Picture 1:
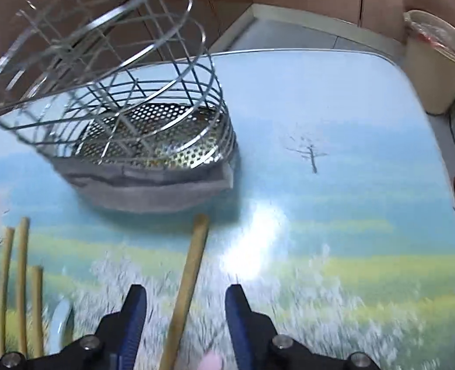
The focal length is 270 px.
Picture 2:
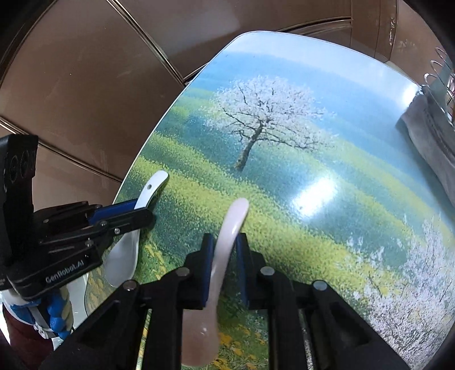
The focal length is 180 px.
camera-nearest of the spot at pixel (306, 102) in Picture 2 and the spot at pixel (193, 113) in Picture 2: the spot at pixel (306, 102) in Picture 2
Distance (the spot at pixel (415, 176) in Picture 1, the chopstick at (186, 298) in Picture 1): 193 millimetres
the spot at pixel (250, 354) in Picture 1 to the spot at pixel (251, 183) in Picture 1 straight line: 131 millimetres
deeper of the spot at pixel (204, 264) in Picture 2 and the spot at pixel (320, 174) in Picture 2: the spot at pixel (320, 174) in Picture 2
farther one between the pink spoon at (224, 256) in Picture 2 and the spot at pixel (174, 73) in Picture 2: the spot at pixel (174, 73) in Picture 2
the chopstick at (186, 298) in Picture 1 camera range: 159 millimetres
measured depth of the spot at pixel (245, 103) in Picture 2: 164 millimetres
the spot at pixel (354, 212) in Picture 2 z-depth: 106 millimetres
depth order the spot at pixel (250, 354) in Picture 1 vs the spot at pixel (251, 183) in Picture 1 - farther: the spot at pixel (251, 183) in Picture 1
